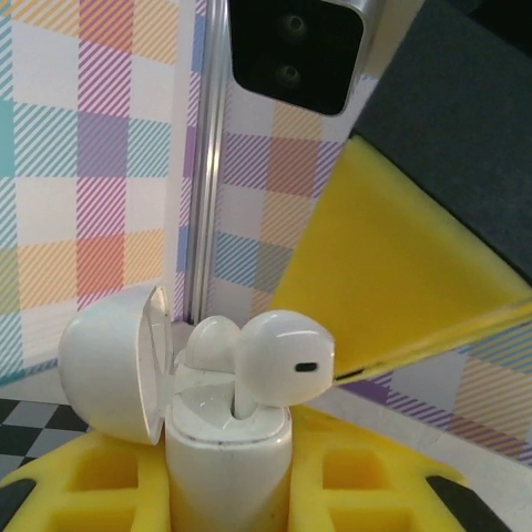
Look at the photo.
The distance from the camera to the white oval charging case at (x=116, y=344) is 2.4 in.
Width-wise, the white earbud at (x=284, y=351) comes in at 0.6 in.
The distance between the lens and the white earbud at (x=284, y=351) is 2.5 in.
